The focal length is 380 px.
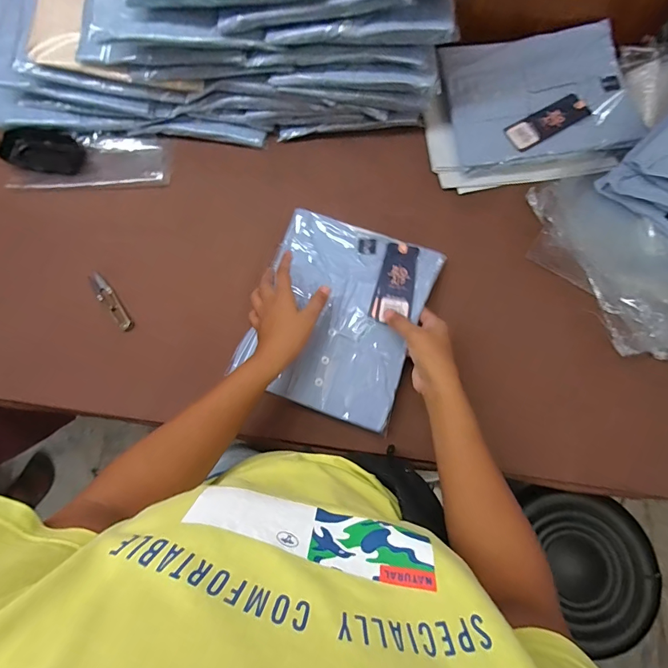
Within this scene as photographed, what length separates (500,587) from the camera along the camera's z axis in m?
0.327

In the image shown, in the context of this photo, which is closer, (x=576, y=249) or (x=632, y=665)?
(x=576, y=249)

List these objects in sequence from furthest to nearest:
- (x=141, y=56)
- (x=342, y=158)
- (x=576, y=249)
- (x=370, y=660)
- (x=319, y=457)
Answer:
(x=342, y=158) > (x=576, y=249) > (x=141, y=56) > (x=319, y=457) > (x=370, y=660)

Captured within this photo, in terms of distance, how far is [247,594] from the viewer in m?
0.191

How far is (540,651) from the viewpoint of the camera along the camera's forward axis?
25.1 cm

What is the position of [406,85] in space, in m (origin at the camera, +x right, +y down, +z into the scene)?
(0.092, -0.318, 0.491)

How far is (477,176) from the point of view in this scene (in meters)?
0.553

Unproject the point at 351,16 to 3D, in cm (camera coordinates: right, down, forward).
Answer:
(2.0, -35.1, 42.3)

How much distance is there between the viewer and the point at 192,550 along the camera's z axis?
7.90 inches

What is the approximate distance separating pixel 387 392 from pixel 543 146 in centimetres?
41.6

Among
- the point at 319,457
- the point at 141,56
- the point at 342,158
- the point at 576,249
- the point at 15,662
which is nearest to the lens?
the point at 15,662

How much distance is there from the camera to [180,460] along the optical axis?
37.4cm

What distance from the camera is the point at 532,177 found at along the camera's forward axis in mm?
550

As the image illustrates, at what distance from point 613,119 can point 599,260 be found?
0.206m

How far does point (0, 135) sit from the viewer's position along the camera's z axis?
1.946ft

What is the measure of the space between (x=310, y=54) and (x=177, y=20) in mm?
153

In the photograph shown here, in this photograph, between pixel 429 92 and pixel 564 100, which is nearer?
pixel 429 92

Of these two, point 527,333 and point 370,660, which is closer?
point 370,660

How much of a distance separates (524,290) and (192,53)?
0.530m

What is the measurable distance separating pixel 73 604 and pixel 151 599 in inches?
1.23

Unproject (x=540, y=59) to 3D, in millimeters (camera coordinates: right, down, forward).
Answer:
(305, -407, 567)

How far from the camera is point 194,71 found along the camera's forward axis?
0.497m

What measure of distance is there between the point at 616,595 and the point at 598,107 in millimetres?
895
